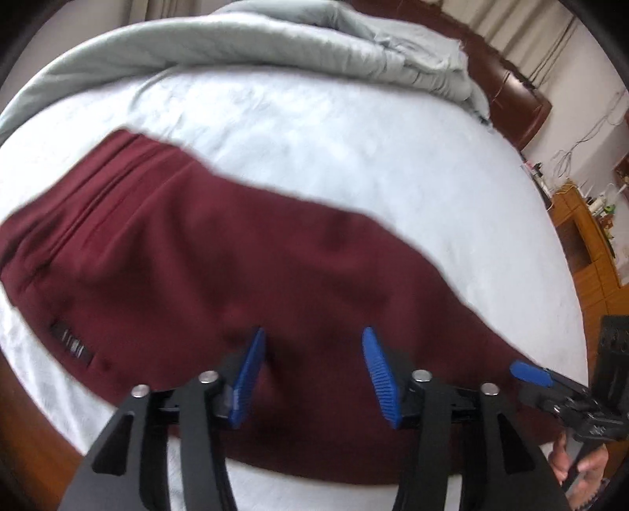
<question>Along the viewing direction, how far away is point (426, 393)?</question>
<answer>64 millimetres</answer>
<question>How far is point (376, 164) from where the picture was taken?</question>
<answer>329 millimetres</answer>
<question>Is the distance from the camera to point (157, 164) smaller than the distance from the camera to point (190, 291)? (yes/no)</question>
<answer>no</answer>
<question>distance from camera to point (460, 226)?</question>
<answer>348 millimetres</answer>
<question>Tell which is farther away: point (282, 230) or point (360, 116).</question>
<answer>point (360, 116)</answer>
